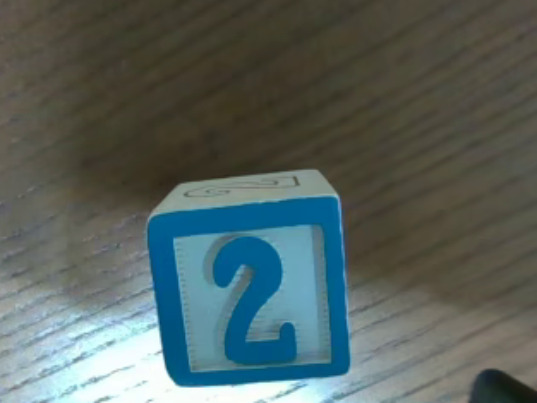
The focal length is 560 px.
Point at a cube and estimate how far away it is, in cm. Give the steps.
Pixel: (244, 232)
Edges: (155, 287), (343, 270)
Size in the image = √((343 - 155)² + (287 - 270)²) = 189 px
Physical size ≈ 2.9 cm
Distance = focal length · physical size / size in the image = 560 · 2.9 / 189 = 8.6 cm
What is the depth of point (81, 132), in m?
0.112
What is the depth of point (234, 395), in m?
0.122
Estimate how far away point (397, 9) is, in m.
0.104
